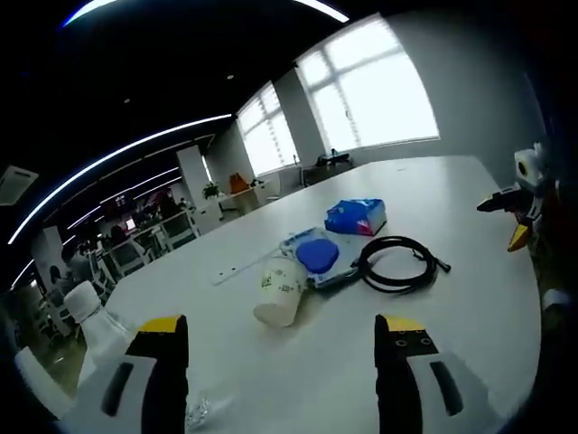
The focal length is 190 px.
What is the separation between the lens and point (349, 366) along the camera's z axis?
0.15 m

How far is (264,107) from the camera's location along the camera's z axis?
3838 mm

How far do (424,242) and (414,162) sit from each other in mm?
1201

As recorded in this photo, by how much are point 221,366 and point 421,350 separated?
0.779 feet

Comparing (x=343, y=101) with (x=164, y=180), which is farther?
(x=164, y=180)

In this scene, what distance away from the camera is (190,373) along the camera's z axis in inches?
7.17

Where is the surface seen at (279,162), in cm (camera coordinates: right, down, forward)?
(-19.2, -151.9, 428.2)

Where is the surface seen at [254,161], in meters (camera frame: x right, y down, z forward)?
(-0.923, -1.818, 4.995)

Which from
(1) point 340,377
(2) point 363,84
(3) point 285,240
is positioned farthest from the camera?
(2) point 363,84

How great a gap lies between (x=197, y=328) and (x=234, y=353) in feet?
0.36

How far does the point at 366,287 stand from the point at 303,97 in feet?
11.85

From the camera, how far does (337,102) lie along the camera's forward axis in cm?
251.1

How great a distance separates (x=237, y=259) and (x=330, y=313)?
1.122ft

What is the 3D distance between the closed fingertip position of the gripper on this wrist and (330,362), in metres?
0.12

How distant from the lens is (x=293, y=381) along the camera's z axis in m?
0.16

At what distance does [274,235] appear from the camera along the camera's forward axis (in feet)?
2.02

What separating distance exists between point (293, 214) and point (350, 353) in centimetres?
64.0

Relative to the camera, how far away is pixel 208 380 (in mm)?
172

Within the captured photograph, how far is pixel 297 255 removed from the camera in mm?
393

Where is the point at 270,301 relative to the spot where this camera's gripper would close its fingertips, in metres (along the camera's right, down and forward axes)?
(-0.019, 0.042, 0.104)

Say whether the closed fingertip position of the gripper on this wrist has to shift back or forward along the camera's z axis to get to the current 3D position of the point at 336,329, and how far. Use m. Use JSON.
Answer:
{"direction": "forward", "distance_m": 0.086}

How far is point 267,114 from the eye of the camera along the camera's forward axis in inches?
152.68

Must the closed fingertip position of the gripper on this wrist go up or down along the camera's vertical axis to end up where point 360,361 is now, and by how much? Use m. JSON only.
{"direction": "down", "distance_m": 0.090}

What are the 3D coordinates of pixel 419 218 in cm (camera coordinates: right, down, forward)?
(32.4, -2.3, 39.0)

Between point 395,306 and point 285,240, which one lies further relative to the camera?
point 285,240

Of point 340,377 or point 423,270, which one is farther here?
point 423,270

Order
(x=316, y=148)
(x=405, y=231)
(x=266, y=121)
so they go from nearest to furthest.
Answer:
(x=405, y=231) → (x=316, y=148) → (x=266, y=121)
